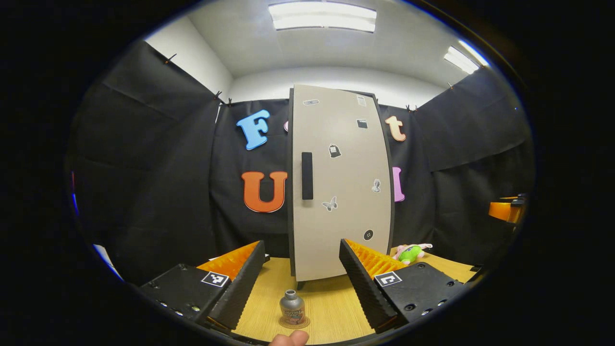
pixel 299,285 distance from viewpoint: 0.461 m
estimated 3D distance, pixel 285,93 to pixel 424,240: 2.216 m
d(pixel 299,285, pixel 370,125): 0.764 m
estimated depth of pixel 420,119: 0.933 m
spatial distance pixel 420,119 to pixel 279,279: 1.553 m
